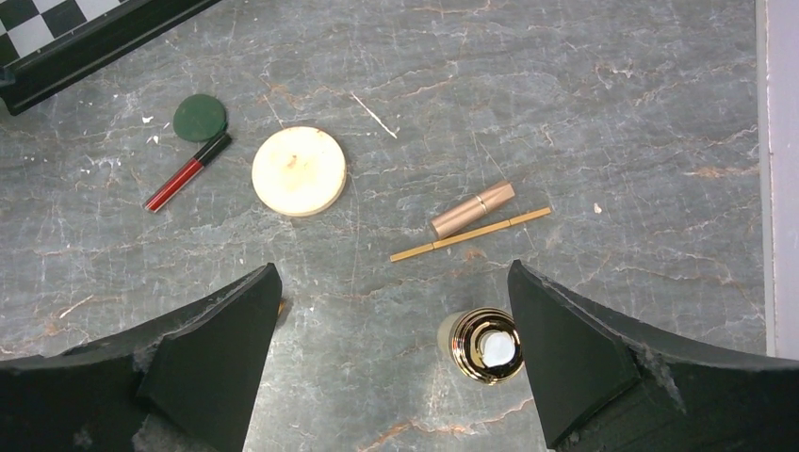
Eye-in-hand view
If a bug swapped left and right in a detector, which object would it wrongly call the left one, the rose-gold tube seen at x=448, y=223 or the dark green disc? The rose-gold tube
Suppose the dark green disc was accidentally set down in the rose-gold tube's spot. To return it, should it go right or left in this view? Left
With y growing downward, would a filter keeping objects whose y is smaller than the y of the dark green disc keep the rose-gold tube? No
